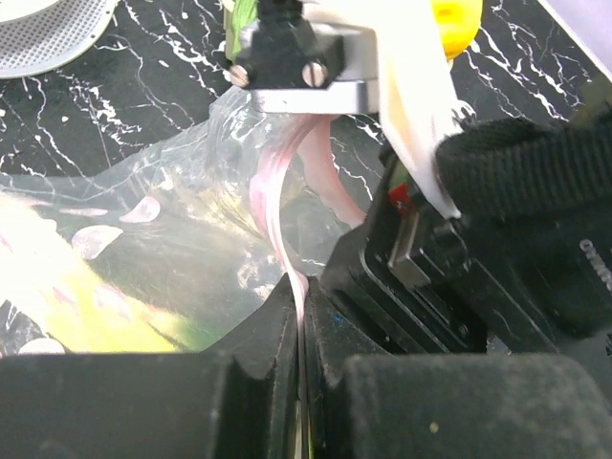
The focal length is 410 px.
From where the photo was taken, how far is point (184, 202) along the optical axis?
363 mm

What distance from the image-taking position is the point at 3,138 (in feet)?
1.115

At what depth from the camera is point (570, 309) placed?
10.5 cm

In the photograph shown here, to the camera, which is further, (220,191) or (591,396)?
(220,191)

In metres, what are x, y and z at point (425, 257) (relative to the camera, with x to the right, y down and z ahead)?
(0.028, 0.007, 0.099)

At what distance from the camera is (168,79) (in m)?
0.388

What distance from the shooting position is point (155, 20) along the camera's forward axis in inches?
15.74

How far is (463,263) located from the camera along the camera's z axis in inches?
3.88

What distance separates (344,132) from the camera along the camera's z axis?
1.382 feet

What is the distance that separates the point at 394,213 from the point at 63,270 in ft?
0.993

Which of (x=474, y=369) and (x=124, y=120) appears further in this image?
(x=124, y=120)

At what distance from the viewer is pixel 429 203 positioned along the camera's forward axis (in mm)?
108

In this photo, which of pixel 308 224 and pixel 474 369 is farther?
pixel 308 224

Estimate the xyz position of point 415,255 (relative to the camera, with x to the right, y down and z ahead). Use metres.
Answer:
(0.026, 0.006, 0.099)

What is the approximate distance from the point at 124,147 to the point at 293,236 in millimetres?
168

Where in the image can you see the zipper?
(277,191)

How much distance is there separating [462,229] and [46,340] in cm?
32.9

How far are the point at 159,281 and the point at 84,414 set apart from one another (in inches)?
13.03
